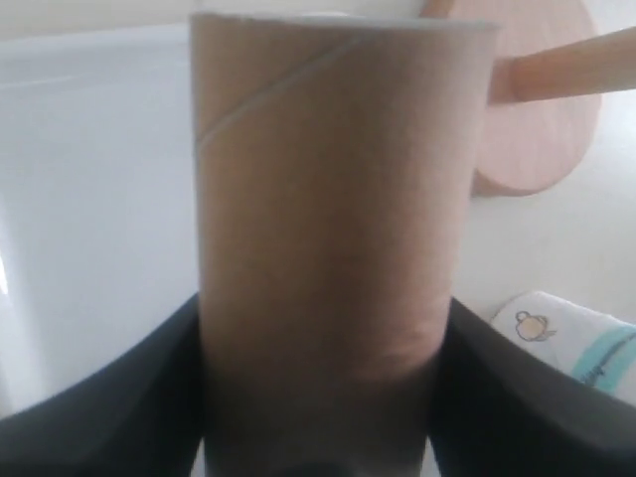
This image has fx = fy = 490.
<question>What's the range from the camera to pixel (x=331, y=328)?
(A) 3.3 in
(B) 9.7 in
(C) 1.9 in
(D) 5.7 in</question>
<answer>A</answer>
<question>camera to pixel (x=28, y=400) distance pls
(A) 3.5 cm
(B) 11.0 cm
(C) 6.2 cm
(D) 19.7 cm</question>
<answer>D</answer>
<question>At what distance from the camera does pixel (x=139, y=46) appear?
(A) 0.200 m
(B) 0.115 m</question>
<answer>A</answer>
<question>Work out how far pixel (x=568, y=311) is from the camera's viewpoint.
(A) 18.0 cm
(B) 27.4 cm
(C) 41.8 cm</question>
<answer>B</answer>
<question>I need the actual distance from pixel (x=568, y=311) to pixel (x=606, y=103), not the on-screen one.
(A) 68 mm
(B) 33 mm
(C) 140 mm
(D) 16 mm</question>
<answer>C</answer>
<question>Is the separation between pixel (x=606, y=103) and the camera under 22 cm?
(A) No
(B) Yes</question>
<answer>A</answer>
